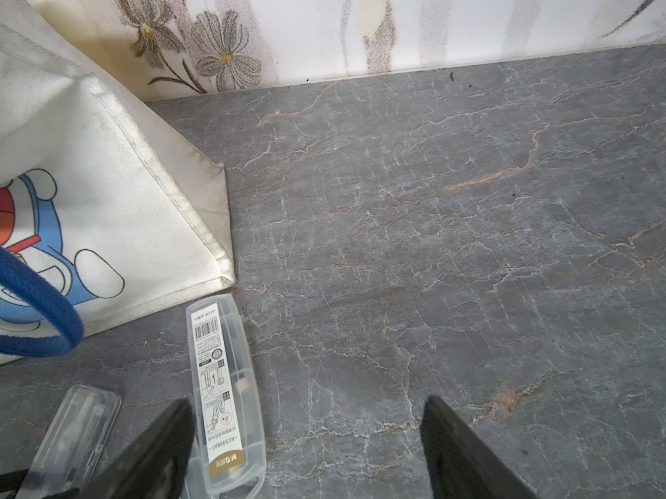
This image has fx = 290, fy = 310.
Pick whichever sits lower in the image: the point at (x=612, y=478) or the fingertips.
the point at (x=612, y=478)
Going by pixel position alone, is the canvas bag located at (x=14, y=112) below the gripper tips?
no
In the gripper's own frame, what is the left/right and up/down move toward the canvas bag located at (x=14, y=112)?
left 5.6 inches and up 3.2 inches
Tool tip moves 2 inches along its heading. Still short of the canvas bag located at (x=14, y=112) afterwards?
yes
